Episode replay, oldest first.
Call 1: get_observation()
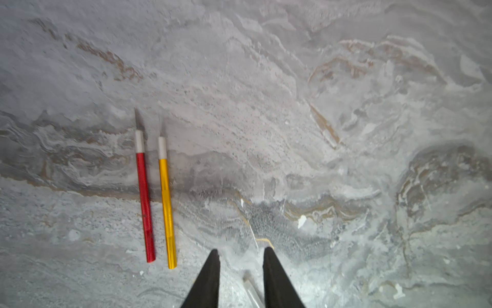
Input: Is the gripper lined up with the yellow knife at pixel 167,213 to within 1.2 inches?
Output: no
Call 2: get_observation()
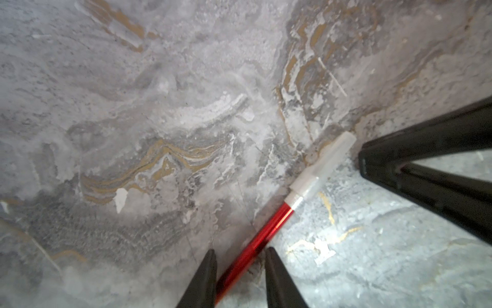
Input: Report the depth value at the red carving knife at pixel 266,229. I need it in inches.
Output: 3.8
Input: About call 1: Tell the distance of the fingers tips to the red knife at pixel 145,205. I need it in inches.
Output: 4.3
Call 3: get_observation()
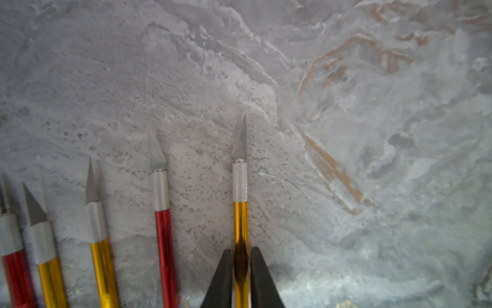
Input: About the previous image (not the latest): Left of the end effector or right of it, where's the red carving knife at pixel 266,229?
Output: right
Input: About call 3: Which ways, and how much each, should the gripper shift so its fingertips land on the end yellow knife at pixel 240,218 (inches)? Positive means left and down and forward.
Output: [0.0, -0.7, 0.3]
